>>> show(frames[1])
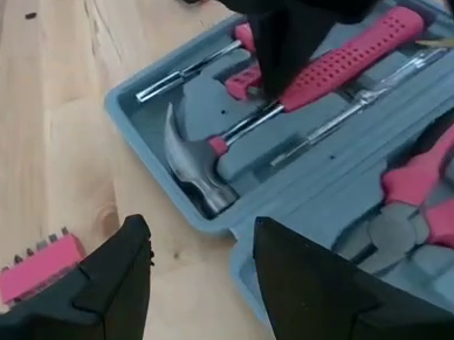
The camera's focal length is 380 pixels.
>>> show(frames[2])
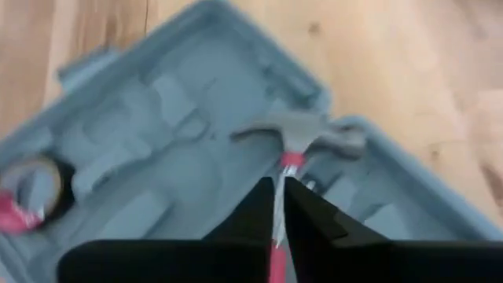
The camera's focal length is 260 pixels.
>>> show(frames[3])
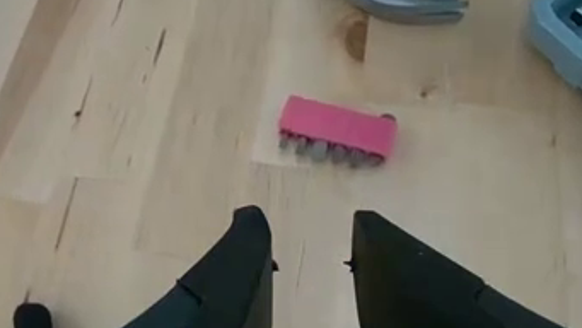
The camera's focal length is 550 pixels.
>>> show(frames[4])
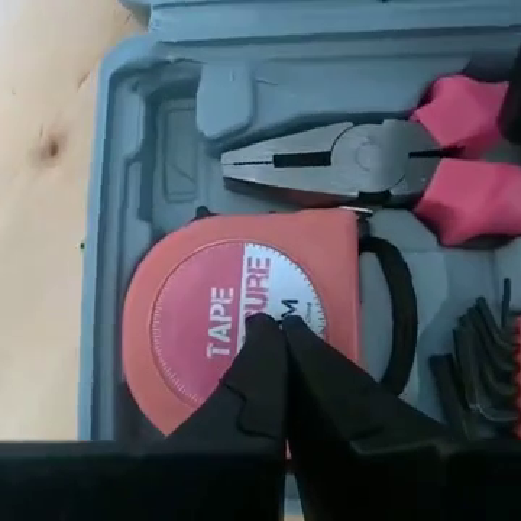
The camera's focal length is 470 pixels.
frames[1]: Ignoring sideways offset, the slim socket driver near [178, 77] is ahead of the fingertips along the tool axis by 6.2 in.
